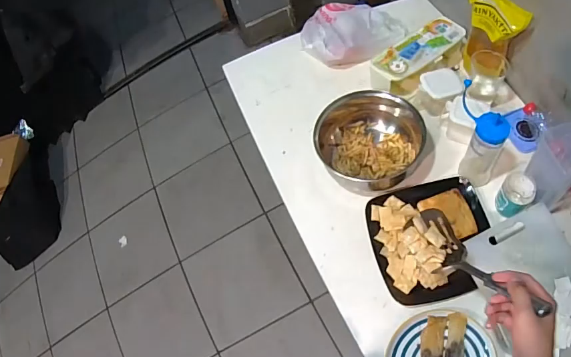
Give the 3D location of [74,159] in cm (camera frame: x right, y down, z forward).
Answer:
(-114.2, -14.5, 200.4)

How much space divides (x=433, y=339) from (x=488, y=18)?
0.65 meters

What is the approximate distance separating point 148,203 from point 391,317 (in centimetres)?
137.4

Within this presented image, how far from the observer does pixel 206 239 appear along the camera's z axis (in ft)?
5.34

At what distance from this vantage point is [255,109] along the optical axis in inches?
37.88

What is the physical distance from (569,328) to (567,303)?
0.04 metres

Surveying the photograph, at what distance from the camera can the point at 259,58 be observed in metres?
1.01

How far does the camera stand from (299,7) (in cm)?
192.2

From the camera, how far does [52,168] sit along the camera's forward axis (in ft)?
6.69

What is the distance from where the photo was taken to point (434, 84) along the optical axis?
82.5 centimetres

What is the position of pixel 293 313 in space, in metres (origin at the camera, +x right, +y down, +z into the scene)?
(0.021, 0.475, 1.417)

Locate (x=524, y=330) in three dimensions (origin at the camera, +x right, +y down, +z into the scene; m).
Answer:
(0.247, 0.155, 0.356)

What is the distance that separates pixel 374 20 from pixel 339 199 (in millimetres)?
473

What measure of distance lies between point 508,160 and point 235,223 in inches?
44.04

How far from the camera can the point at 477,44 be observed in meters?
0.81

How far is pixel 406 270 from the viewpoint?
0.69 meters

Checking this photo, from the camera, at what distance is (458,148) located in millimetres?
807

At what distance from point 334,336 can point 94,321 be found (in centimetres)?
103.7
